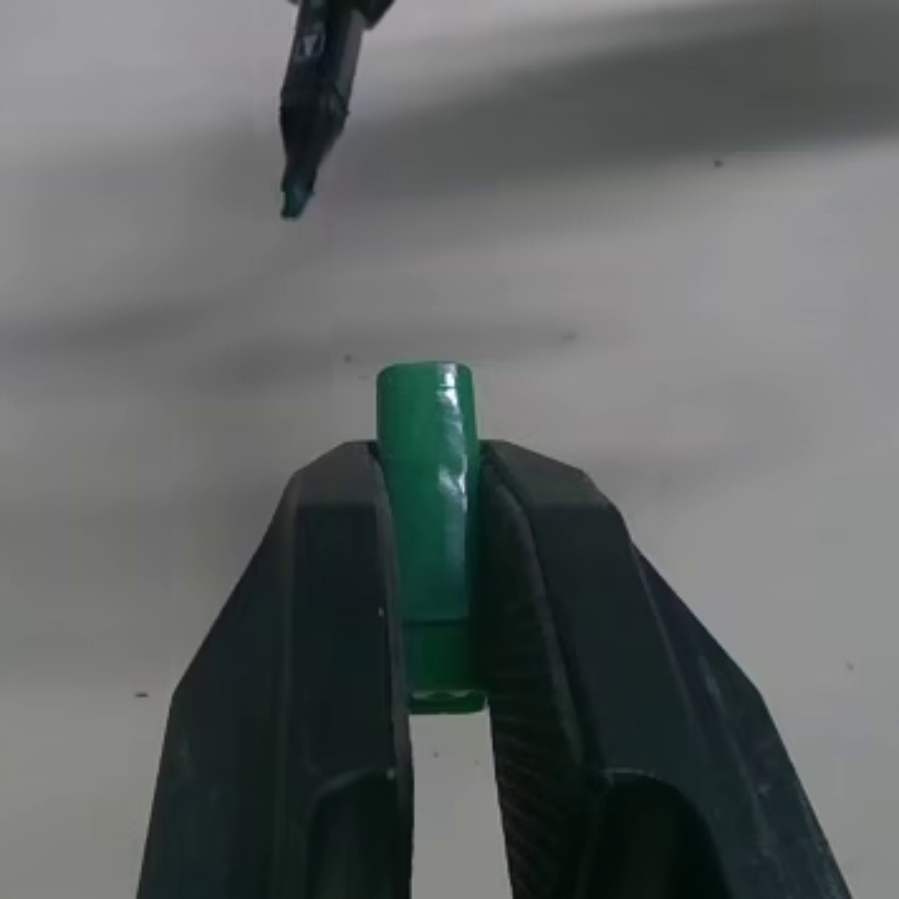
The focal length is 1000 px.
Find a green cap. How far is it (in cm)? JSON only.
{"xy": [425, 450], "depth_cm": 9.5}
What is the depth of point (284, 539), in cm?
7.8
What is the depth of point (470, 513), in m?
0.093
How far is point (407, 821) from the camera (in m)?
0.061
